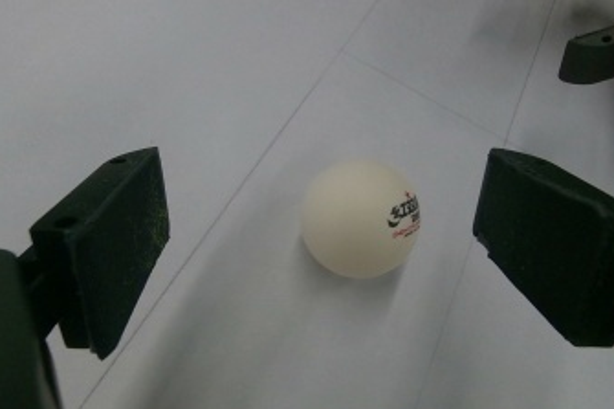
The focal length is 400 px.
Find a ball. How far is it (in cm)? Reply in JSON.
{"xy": [360, 221], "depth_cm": 11.8}
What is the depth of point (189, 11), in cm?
19.5
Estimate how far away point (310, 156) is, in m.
0.168
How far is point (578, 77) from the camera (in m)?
0.164
